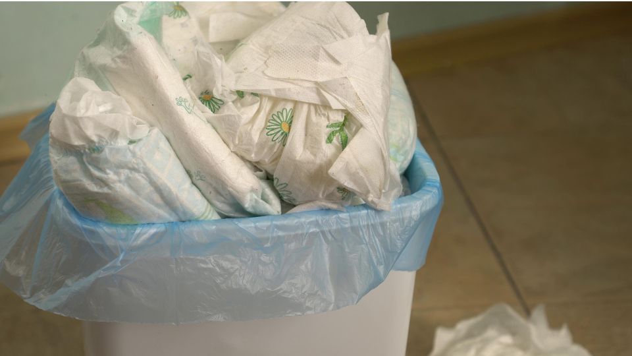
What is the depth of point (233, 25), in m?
0.995
